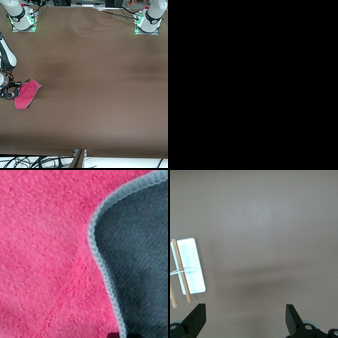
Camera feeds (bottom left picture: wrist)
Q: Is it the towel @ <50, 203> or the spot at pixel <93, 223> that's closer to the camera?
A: the spot at pixel <93, 223>
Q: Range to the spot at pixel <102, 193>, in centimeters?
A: 15.6 centimeters
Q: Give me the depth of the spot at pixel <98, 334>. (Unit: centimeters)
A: 17.3 centimeters
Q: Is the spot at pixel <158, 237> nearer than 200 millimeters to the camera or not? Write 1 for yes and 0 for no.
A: 1
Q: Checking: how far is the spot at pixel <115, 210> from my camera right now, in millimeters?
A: 145 millimeters
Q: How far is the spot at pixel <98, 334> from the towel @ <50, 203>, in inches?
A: 2.7 inches
